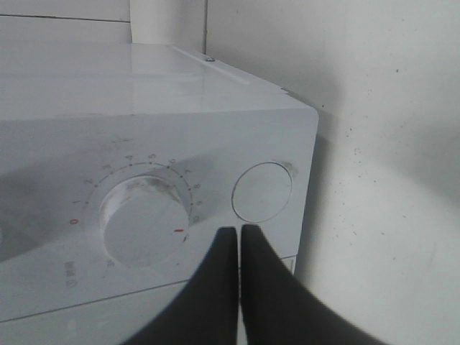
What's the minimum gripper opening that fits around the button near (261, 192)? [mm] 35 millimeters.
